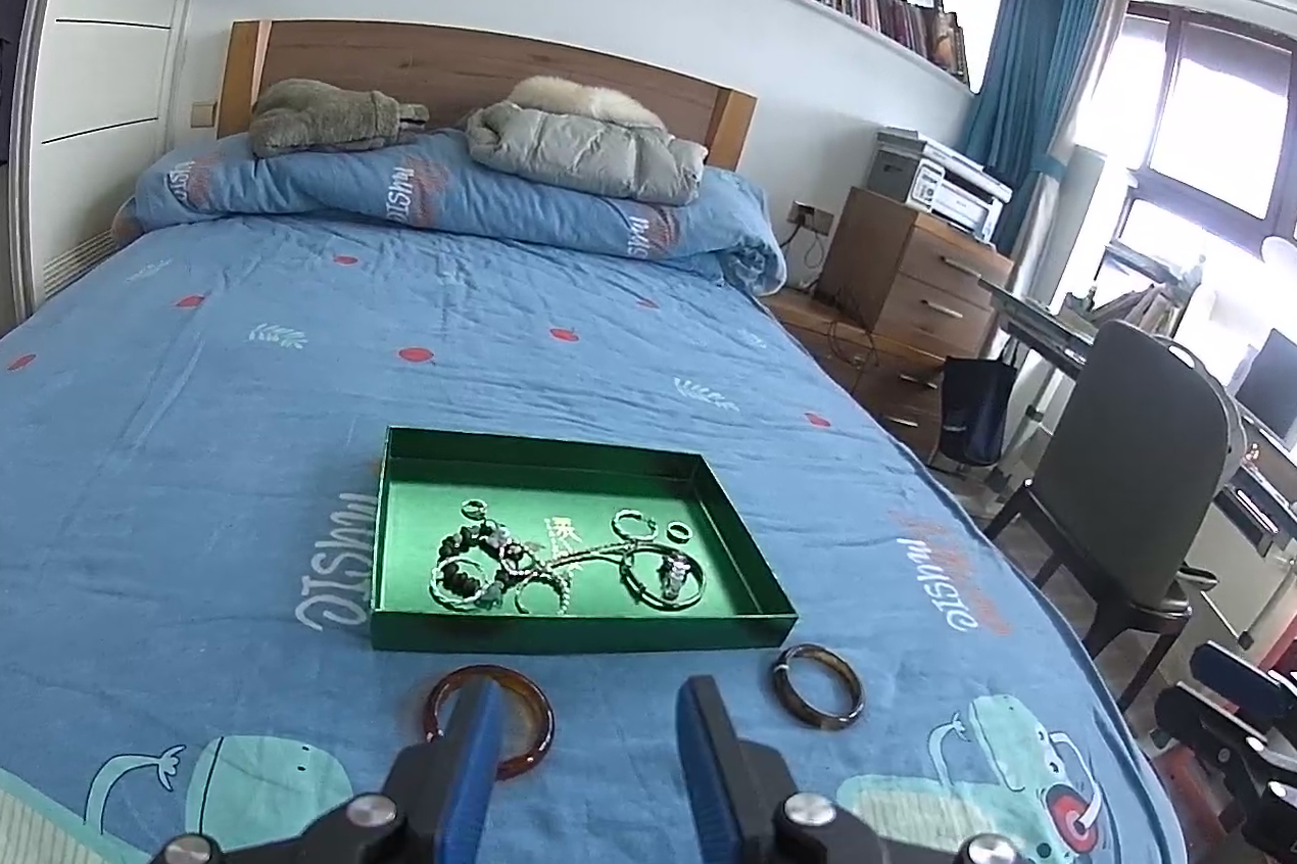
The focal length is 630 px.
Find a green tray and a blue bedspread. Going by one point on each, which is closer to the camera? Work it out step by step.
Green tray: pixel (533, 486), depth ≈ 54.4 cm
Blue bedspread: pixel (85, 624), depth ≈ 31.5 cm
Depths: 31.5 < 54.4
Closer to the camera: blue bedspread
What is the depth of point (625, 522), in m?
0.538
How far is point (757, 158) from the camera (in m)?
1.707
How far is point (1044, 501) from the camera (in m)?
1.068
